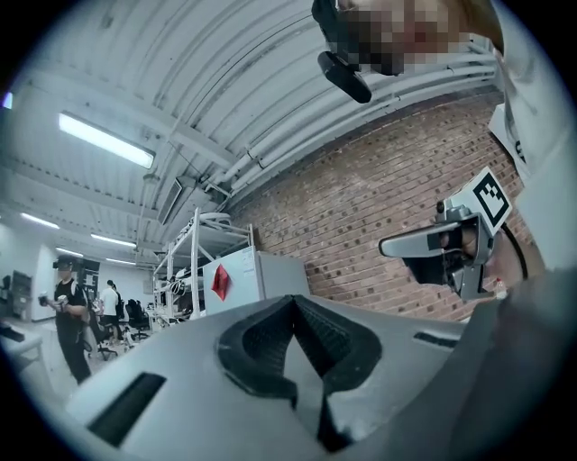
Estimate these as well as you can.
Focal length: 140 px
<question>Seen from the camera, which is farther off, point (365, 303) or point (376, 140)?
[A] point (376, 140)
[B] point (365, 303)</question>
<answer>A</answer>
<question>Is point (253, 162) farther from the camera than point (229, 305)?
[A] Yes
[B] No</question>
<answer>A</answer>
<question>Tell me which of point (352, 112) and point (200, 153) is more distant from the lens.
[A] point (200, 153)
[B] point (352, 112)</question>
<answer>A</answer>
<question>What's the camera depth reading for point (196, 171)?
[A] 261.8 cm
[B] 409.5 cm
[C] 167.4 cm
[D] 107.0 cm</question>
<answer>C</answer>
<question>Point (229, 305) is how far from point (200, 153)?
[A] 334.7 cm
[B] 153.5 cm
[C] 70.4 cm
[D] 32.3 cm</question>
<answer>B</answer>
